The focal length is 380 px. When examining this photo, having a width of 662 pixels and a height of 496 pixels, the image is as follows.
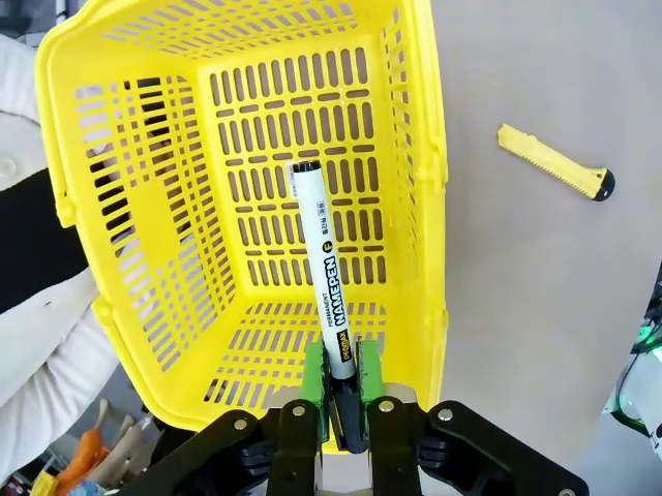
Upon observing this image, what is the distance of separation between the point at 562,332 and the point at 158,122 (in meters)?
0.52

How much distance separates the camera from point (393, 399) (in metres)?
0.11

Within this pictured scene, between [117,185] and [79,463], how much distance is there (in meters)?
2.31

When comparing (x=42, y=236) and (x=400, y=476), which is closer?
(x=400, y=476)

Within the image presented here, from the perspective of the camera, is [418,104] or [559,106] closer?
[418,104]

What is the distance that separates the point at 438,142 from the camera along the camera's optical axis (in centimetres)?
16.2

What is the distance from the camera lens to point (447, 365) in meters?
0.46

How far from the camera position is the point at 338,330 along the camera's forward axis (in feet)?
0.46

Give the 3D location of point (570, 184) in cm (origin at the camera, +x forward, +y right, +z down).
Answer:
(32.0, 24.5, -6.8)

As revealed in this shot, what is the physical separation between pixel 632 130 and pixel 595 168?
0.220 ft

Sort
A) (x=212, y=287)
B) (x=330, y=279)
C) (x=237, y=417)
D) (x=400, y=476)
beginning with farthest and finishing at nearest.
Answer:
(x=212, y=287)
(x=330, y=279)
(x=237, y=417)
(x=400, y=476)

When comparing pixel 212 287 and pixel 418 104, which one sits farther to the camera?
pixel 212 287

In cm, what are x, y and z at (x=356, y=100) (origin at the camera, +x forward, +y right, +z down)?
(33.4, 2.6, -14.3)

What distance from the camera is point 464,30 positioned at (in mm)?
291

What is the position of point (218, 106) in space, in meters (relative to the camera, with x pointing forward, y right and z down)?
(0.359, -0.115, -0.151)

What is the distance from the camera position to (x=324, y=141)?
14.05 inches

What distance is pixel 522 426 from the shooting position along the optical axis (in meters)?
0.49

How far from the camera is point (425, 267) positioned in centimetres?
20.1

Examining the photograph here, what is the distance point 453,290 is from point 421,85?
0.973 feet

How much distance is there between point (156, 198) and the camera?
0.31 meters

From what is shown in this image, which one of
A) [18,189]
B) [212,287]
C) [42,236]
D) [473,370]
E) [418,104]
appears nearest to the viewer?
[418,104]

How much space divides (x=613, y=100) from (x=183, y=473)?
17.47 inches

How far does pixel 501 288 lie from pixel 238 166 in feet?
1.06
